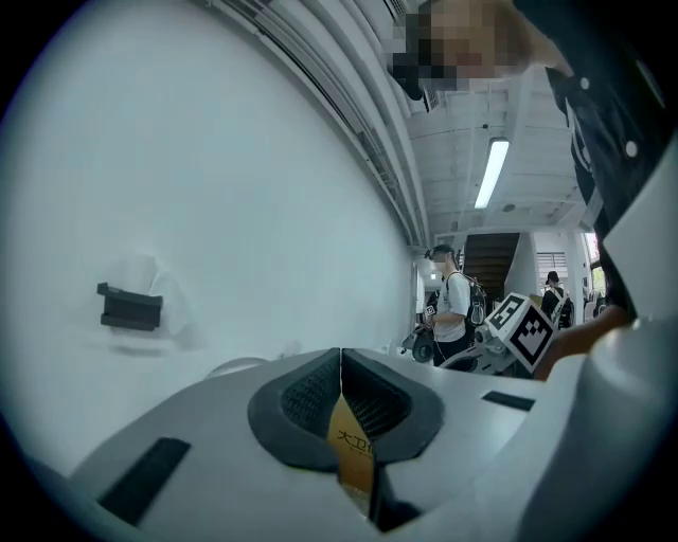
Prompt: Which has the larger depth value, pixel x=211, y=176 or pixel x=320, y=337?
Response: Pixel x=320, y=337.

Prompt: what depth is pixel x=334, y=343 at
Response: 109.6 centimetres.

Prompt: What is the Euclidean distance between pixel x=270, y=232 and pixel x=268, y=263?
Response: 14.5 centimetres.

Prompt: How far back from the lens is pixel x=225, y=141?
Response: 48.0 centimetres.

